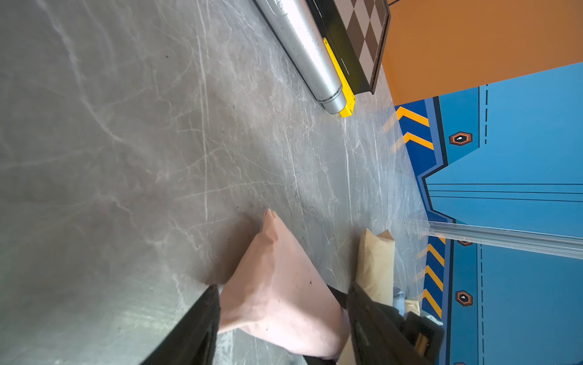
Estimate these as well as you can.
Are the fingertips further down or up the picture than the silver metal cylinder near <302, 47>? down
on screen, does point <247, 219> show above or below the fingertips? above
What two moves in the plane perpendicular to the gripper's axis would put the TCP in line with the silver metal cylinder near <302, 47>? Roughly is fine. 16 mm to the right; 104 mm up
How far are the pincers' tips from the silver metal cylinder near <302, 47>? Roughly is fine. about 186 mm
